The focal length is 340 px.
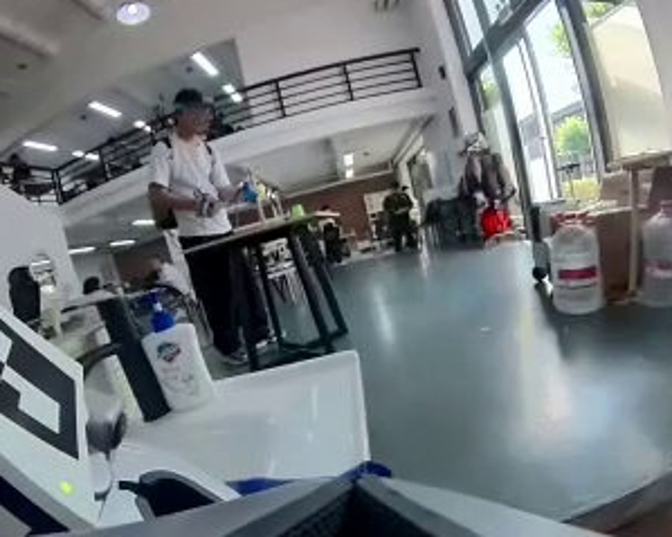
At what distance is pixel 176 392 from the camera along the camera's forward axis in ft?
1.374

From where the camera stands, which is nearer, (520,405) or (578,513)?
(578,513)

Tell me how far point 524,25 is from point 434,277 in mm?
2893

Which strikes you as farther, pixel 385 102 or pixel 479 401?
pixel 385 102

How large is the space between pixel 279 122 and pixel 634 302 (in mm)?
5691

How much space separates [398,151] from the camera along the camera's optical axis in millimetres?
6805

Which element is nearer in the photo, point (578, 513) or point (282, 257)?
point (578, 513)

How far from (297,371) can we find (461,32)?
578.8 cm

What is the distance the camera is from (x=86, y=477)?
85mm

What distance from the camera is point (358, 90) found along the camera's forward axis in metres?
5.759

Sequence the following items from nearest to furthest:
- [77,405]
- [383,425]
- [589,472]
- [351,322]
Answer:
1. [77,405]
2. [589,472]
3. [383,425]
4. [351,322]

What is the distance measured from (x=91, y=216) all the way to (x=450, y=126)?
673.4 cm

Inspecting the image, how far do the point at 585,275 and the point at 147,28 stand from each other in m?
7.769

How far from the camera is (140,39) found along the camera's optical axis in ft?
18.063

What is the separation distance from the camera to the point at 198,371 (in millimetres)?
426

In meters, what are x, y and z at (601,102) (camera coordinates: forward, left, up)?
(2.243, -2.131, 1.439)

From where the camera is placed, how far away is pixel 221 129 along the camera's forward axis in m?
6.337

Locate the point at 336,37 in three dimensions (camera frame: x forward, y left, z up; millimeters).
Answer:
(5687, 45, 4214)

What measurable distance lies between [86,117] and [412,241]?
719.4 centimetres

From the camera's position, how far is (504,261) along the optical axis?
316.2 centimetres

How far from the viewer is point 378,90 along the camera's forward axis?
5787 millimetres

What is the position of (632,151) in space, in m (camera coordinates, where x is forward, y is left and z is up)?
(2.062, -2.250, 0.977)

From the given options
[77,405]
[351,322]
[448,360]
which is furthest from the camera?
[351,322]
